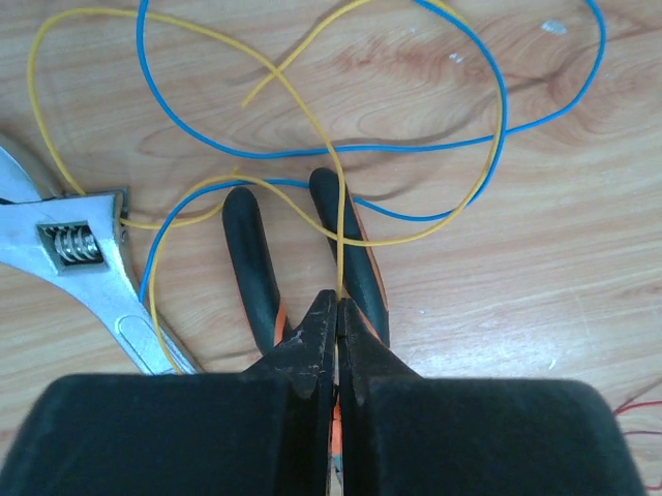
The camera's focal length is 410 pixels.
1. How far is the steel adjustable wrench at (x=71, y=248) from me, looking through this camera? I need it in metres.
Around 0.156 m.
2. I'm wondering how far the spot at (x=534, y=87) is from the spot at (x=114, y=59). I need it in metres.
Around 0.163 m.
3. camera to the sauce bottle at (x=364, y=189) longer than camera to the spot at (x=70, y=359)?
Sauce bottle not visible.
4. At what distance from the camera does the spot at (x=567, y=92) appear? I need it in metres.
Around 0.166 m.
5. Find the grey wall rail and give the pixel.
No grey wall rail in this image.
